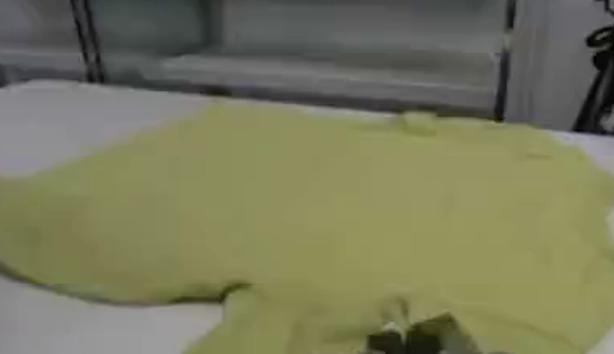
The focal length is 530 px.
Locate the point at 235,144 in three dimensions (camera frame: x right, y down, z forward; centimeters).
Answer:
(-7.5, -3.3, 60.4)

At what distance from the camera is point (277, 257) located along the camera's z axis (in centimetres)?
37.0

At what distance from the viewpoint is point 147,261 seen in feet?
1.228

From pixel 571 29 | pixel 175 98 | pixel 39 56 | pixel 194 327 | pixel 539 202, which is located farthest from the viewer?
pixel 39 56

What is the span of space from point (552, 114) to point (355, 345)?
4.546 feet

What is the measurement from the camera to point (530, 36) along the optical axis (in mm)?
1401

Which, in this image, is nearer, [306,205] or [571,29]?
[306,205]

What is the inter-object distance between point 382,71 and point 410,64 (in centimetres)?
10.4

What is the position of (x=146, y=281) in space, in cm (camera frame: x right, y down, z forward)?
(-10.1, 6.7, 35.2)

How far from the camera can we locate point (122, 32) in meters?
1.409

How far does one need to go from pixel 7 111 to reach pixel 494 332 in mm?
738

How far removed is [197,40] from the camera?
5.455ft

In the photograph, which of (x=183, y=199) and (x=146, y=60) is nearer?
(x=183, y=199)

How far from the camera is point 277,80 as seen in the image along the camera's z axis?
49.98 inches

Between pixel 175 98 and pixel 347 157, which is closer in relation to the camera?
pixel 347 157

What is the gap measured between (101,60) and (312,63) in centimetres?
49.4

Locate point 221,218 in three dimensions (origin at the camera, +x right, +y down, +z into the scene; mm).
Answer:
(-66, 34, 435)

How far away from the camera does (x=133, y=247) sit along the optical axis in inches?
15.59

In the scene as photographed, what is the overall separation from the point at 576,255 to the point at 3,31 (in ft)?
7.230

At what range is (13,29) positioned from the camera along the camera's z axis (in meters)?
2.079

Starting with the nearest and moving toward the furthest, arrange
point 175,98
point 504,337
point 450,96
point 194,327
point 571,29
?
point 504,337 < point 194,327 < point 175,98 < point 450,96 < point 571,29

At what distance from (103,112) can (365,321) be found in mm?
573

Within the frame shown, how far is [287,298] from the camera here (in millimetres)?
319
